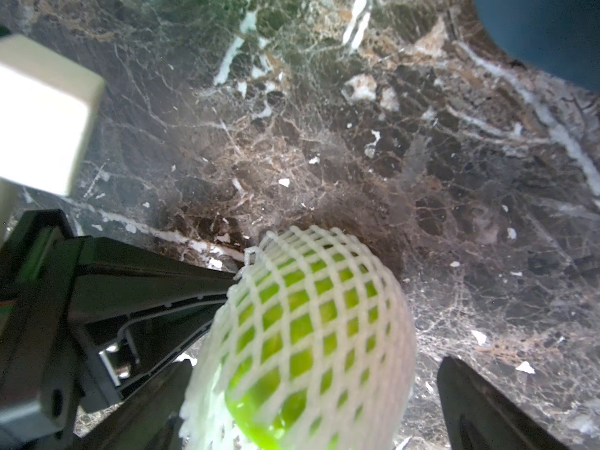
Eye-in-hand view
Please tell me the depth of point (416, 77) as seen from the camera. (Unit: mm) 119 mm
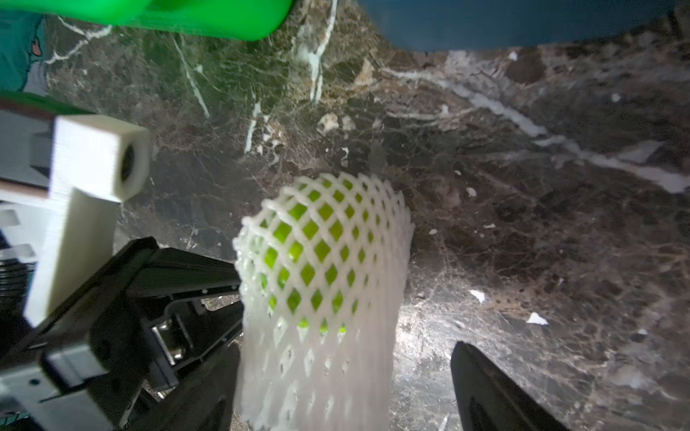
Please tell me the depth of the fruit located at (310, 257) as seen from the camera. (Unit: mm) 95 mm
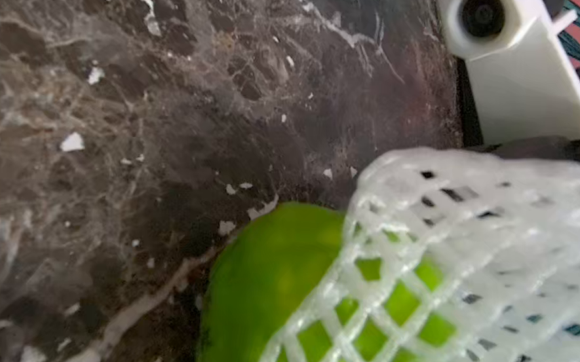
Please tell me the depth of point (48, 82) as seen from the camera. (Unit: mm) 112 mm
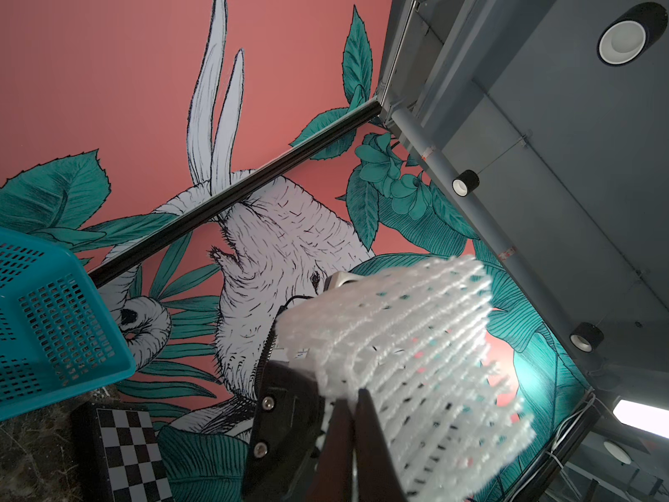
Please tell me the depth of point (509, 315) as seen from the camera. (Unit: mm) 771 mm
